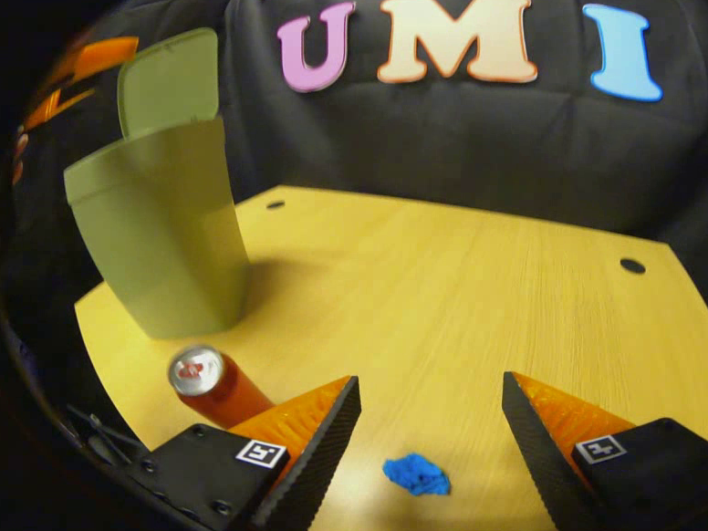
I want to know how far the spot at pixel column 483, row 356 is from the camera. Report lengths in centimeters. 29.6
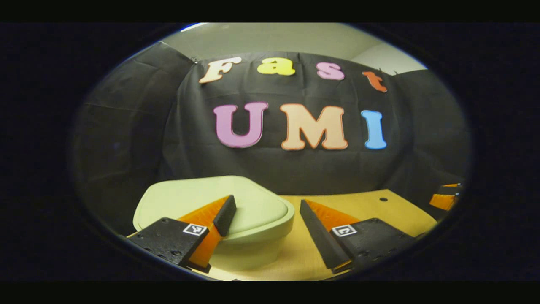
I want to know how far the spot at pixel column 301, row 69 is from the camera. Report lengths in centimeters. 68.2
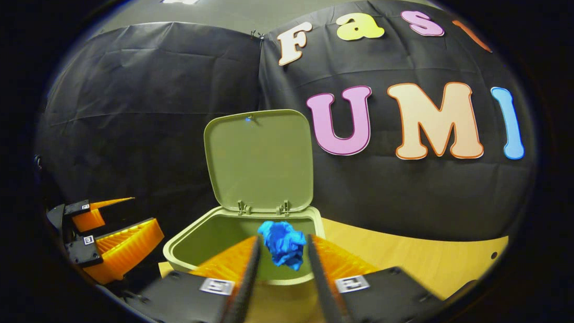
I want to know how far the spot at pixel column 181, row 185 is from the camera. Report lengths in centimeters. 86.9
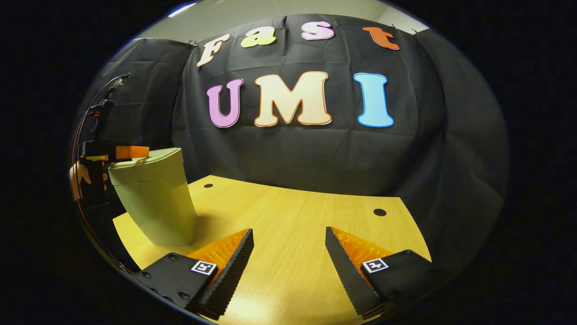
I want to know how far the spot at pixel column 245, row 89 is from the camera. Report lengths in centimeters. 70.0
